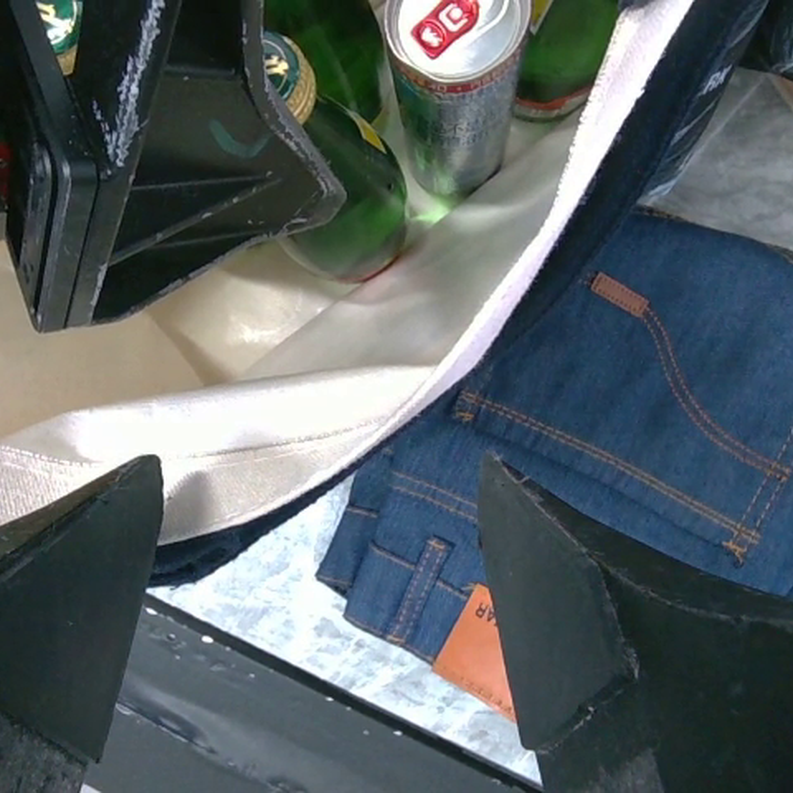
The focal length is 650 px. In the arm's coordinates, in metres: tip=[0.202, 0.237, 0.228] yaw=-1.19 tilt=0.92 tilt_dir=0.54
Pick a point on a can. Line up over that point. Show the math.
Can: at (453, 48)
Where the gripper would land: (315, 474)
Error right in the image ~ 0.028 m
Error up in the image ~ 0.144 m
Image right, in the arm's axes = (cos(yaw), sin(yaw)) = (cos(-1.19), sin(-1.19)) = (0.372, -0.928)
Image up, in the arm's axes = (-sin(yaw), cos(yaw)) = (0.928, 0.372)
Move = error right * image right + error up * image up = 0.028 * (0.372, -0.928) + 0.144 * (0.928, 0.372) = (0.144, 0.028) m
New position = tip + move = (0.202, 0.237) + (0.144, 0.028) = (0.346, 0.265) m
Length of the move = sqrt(0.144**2 + 0.028**2) = 0.147 m
Lined up already (within 0.02 m)? 0.147 >= 0.02, so no
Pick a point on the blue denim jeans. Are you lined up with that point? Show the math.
Blue denim jeans: at (678, 397)
Where the gripper would land: (315, 474)
Error right in the image ~ 0.131 m
Error up in the image ~ 0.022 m
Image right, in the arm's axes = (cos(yaw), sin(yaw)) = (cos(-1.19), sin(-1.19)) = (0.372, -0.928)
Image up, in the arm's axes = (-sin(yaw), cos(yaw)) = (0.928, 0.372)
Move = error right * image right + error up * image up = 0.131 * (0.372, -0.928) + 0.022 * (0.928, 0.372) = (0.069, -0.113) m
New position = tip + move = (0.202, 0.237) + (0.069, -0.113) = (0.271, 0.124) m
Length of the move = sqrt(0.069**2 + (-0.113)**2) = 0.132 m
Lined up (within 0.02 m)? 0.132 >= 0.02, so no
